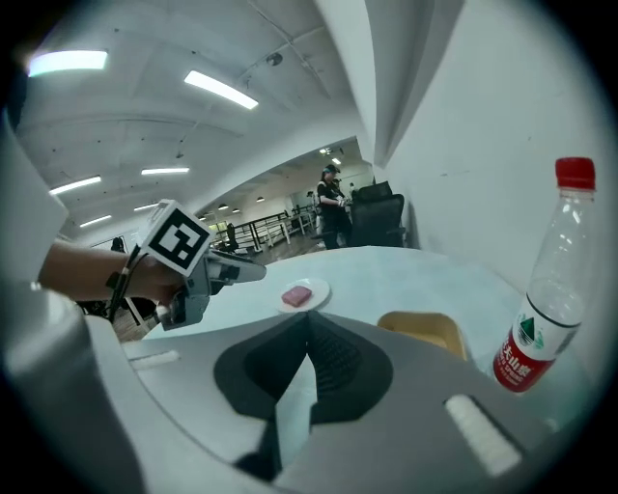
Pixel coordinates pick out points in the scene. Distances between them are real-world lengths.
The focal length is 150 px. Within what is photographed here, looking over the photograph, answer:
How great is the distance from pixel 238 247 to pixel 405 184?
4.544 m

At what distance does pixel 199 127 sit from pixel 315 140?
2.565 metres

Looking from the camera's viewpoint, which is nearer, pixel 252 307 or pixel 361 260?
pixel 252 307

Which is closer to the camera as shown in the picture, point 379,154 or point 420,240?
point 420,240

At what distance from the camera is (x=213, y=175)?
3.867 meters

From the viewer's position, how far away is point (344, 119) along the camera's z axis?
2.293 meters

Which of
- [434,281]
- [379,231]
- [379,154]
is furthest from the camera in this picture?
[379,154]

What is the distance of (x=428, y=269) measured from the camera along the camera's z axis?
12.88 inches

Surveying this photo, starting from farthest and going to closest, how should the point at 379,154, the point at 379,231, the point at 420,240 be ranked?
1. the point at 379,154
2. the point at 379,231
3. the point at 420,240

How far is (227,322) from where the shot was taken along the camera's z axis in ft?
1.121

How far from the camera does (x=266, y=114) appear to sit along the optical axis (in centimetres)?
249.4

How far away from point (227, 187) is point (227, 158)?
2.762ft

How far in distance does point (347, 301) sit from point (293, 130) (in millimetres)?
3550

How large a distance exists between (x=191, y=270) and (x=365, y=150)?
3097mm

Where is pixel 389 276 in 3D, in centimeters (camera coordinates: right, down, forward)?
(21.5, 9.1, 36.2)

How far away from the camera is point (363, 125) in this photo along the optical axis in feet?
7.294

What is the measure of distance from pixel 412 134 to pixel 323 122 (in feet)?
8.434

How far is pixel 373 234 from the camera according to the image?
1.268 metres

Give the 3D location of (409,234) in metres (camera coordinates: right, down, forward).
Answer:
(1.039, -0.082, 1.353)

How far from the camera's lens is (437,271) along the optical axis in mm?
302

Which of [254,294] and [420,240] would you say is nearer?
[254,294]

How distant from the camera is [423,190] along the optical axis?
75.7 centimetres

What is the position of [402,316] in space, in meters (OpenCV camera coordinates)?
(0.142, 0.115, 0.190)
